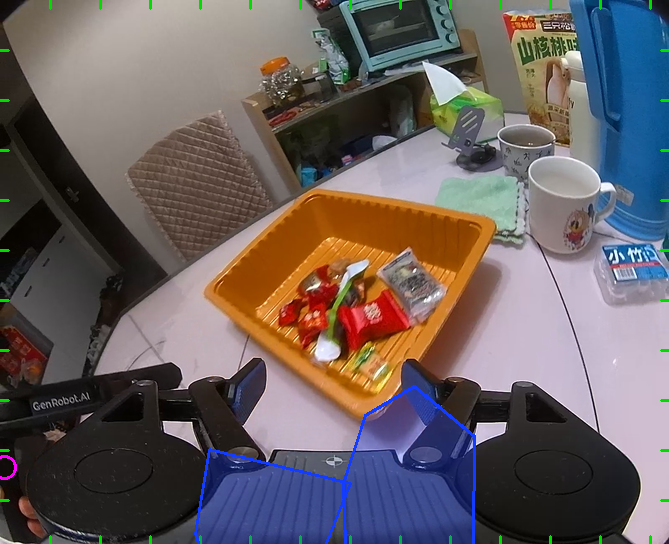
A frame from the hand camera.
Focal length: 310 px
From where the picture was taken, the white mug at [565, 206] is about twenty-three centimetres away.
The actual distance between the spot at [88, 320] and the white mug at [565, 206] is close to two hundred ninety-seven centimetres.
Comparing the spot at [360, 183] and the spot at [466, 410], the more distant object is the spot at [360, 183].
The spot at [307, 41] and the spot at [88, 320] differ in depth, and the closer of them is the spot at [307, 41].
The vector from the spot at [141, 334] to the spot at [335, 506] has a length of fifty-eight centimetres.
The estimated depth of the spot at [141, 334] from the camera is forty-nine centimetres.
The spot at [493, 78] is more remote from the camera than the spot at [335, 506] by eighty-eight centimetres.
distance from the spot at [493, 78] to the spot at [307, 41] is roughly seventy-eight centimetres
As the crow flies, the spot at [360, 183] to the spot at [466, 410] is fifty-two centimetres.
